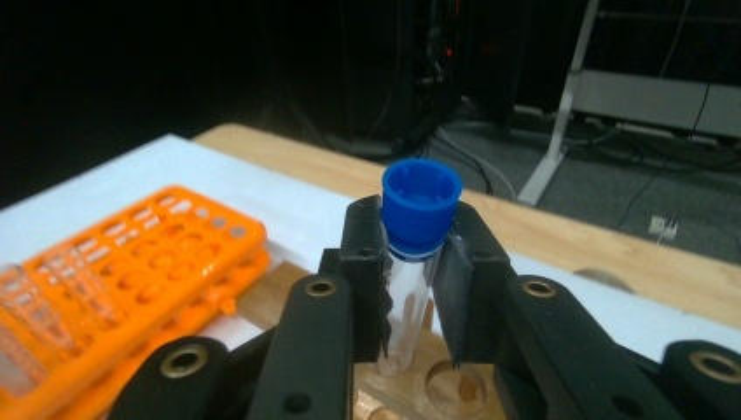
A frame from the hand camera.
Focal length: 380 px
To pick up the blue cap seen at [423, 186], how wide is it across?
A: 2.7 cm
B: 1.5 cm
B: 1.5 cm

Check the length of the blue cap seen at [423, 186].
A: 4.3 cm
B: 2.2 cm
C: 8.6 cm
B: 2.2 cm

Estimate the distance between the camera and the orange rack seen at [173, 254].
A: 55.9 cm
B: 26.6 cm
B: 26.6 cm

